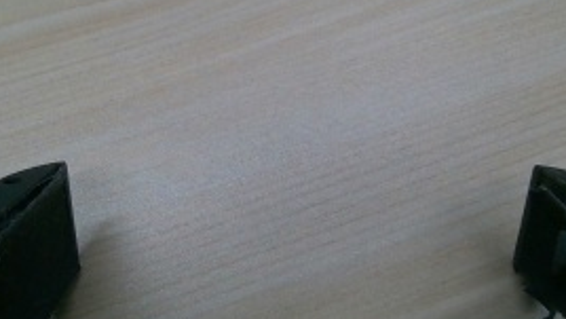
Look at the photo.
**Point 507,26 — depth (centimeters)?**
12.8 centimeters

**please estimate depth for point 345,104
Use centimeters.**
11.5 centimeters

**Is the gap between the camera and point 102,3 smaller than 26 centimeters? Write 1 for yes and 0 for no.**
1

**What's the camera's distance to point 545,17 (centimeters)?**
13.0 centimeters

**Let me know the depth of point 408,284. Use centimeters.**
9.8 centimeters

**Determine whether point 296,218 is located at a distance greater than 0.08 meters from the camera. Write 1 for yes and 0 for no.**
1

